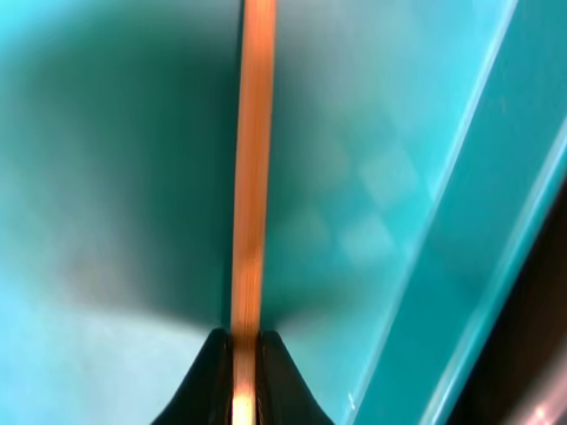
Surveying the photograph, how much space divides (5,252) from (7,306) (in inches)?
0.59

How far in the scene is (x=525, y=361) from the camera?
0.338 ft

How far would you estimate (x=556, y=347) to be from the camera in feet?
0.323

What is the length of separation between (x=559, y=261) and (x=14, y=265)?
0.427 ft

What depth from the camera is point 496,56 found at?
86 millimetres

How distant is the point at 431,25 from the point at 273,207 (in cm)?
5.1

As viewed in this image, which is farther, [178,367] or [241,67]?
[178,367]

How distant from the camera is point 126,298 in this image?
9.4cm

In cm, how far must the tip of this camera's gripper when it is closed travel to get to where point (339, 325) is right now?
2.7

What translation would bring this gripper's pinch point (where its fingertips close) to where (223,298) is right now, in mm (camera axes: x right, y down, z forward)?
(-5, -13, 1)

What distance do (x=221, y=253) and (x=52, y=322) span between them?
4.8 centimetres

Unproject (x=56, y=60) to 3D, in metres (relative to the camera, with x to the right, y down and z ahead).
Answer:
(-0.046, -0.031, 0.073)

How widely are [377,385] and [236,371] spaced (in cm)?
4.2

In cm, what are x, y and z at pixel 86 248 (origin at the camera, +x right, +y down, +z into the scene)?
(-4.8, 0.9, 8.8)

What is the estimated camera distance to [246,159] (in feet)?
0.273

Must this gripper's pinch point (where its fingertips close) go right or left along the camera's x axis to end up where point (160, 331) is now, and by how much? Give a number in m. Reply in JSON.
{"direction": "left", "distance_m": 0.022}

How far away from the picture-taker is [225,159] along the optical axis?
85 millimetres

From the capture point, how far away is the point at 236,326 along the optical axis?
0.303ft

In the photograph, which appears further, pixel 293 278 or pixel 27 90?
pixel 293 278

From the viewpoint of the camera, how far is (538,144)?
8.3cm

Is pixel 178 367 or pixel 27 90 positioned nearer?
pixel 27 90

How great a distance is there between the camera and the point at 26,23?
7.0 cm

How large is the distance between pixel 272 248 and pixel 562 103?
0.065 metres

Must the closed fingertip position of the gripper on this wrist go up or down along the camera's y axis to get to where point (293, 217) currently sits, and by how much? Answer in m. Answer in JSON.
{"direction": "up", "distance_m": 0.033}

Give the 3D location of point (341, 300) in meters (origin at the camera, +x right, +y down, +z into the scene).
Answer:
(0.015, 0.023, 0.101)
